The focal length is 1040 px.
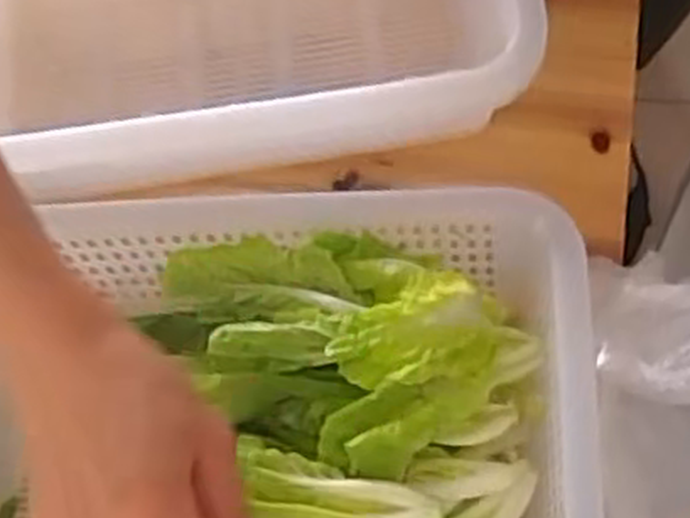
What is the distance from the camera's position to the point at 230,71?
608mm

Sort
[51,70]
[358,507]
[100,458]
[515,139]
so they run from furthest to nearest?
[51,70]
[515,139]
[358,507]
[100,458]

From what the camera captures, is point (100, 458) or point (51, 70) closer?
point (100, 458)

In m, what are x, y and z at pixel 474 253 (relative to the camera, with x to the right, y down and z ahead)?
(0.062, -0.002, 0.494)

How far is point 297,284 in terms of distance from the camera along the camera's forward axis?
48.4 cm

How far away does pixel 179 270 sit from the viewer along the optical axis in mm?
509

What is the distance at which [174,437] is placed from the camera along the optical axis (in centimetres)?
36.4

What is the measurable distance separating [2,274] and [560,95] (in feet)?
1.063

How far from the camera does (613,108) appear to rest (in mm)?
570

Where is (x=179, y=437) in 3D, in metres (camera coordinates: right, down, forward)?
(-0.057, 0.062, 0.365)

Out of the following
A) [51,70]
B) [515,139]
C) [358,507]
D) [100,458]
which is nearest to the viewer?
[100,458]

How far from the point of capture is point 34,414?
0.374 meters

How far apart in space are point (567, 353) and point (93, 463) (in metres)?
0.201

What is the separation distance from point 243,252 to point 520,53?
0.523 ft

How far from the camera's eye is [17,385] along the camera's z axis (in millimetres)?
379

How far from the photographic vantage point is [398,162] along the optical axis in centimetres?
58.2

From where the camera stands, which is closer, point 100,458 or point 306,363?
point 100,458

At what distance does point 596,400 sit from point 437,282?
8.5cm

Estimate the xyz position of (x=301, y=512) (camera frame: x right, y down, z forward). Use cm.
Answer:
(-1.8, 10.5, 42.9)

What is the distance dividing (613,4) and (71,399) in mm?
379

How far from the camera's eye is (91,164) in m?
0.502

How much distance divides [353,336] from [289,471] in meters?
0.063

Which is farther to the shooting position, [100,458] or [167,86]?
[167,86]
